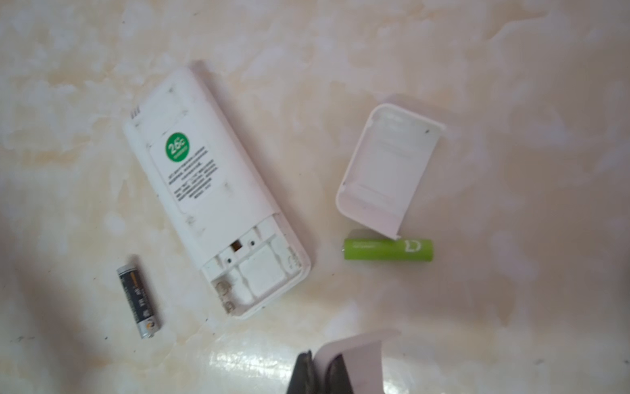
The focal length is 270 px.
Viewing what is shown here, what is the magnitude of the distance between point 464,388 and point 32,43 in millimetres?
336

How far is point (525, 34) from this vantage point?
133 mm

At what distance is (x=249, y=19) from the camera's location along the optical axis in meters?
0.163

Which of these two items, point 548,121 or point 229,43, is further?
point 229,43

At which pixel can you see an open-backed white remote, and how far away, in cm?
[208,189], 14.2 cm

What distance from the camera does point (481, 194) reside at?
13.3cm

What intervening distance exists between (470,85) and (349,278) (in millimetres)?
110

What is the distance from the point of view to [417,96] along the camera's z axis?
14.1 cm

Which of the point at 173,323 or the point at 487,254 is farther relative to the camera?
the point at 173,323

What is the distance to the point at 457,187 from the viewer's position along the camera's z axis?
0.135m

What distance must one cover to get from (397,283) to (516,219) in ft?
0.208

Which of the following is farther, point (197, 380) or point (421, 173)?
point (197, 380)

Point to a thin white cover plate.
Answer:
(363,361)

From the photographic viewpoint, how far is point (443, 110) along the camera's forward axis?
0.138 m

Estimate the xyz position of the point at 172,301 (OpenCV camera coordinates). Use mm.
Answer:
(-87, 60, 163)

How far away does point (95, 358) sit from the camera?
0.564 feet

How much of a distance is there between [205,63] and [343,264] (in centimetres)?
13.8

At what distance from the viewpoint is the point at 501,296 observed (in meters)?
0.128

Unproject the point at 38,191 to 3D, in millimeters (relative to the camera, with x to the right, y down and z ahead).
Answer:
(-191, -3, 188)
